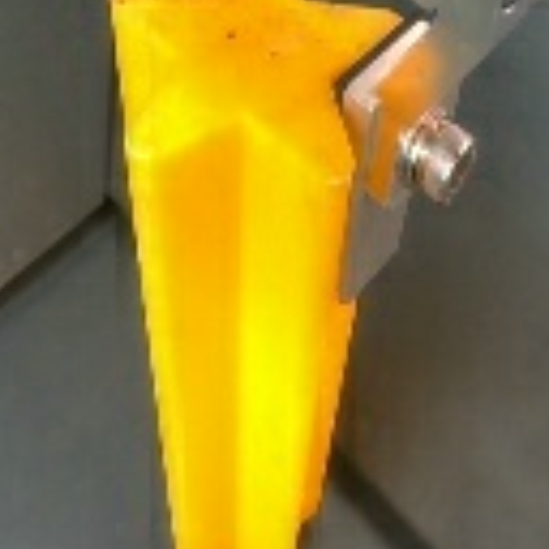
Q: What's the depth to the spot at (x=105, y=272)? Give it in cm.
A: 29.4 centimeters, roughly.
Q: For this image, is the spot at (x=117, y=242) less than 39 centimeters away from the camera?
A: yes
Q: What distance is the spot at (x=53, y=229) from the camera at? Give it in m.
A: I'd say 0.291 meters.
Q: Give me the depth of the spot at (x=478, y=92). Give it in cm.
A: Close to 23.6 centimeters.
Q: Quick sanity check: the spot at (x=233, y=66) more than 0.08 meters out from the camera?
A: yes
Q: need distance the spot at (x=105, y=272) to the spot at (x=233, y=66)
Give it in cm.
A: Best guess: 18.7 centimeters.
